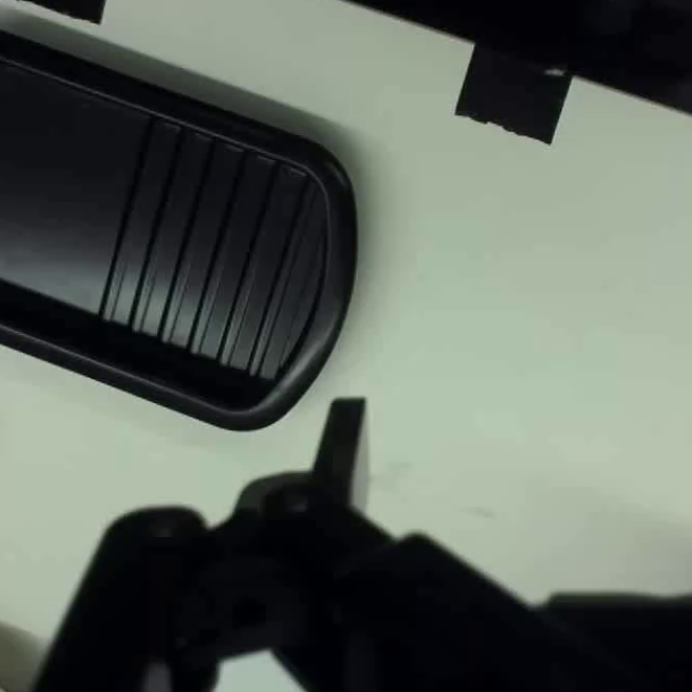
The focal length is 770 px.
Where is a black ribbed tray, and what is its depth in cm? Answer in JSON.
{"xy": [111, 226], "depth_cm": 41.3}
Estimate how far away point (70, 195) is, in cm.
41.3
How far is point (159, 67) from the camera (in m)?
0.396
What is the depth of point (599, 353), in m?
0.395
